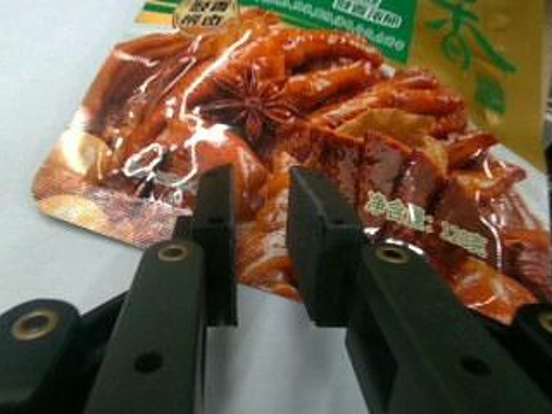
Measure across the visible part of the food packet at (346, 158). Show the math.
True span: about 17.0 cm
Edge pixels: (51, 153), (539, 162)
Span in pixels = sqrt((539 - 51)^2 + (162 - 153)^2) = 488 px
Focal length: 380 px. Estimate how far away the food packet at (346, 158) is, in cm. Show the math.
Distance from the camera = focal length * true span / span in pixels = 380 * 17.0 / 488 = 13.2 cm
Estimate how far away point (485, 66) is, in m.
0.153
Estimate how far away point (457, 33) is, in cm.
15.7
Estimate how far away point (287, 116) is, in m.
0.127
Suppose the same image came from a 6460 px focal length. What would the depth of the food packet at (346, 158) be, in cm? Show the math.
Distance from the camera = focal length * true span / span in pixels = 6460 * 17.0 / 488 = 225.0 cm
